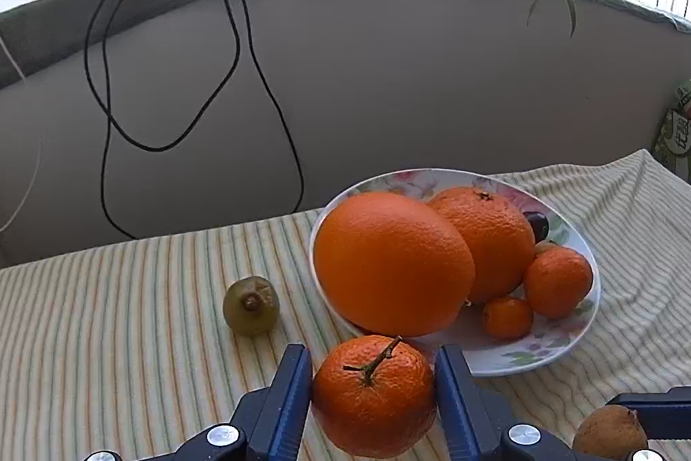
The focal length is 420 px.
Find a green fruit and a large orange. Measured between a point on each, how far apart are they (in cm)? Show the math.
Green fruit: pixel (251, 304), depth ≈ 20.9 cm
Large orange: pixel (394, 266), depth ≈ 16.9 cm
Gap across the image ≈ 7.5 cm
Depth gap = 20.9 − 16.9 = 4.0 cm
Straight-line distance = √(gap across the image² + depth gap²) = √(7.5² + 4.0²) = 8.5 cm
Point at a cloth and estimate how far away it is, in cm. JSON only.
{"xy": [39, 365], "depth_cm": 18.8}
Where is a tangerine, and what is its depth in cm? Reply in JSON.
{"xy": [372, 396], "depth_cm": 10.5}
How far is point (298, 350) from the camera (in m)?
0.114
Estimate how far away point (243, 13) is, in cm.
35.9
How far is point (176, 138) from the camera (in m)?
0.415
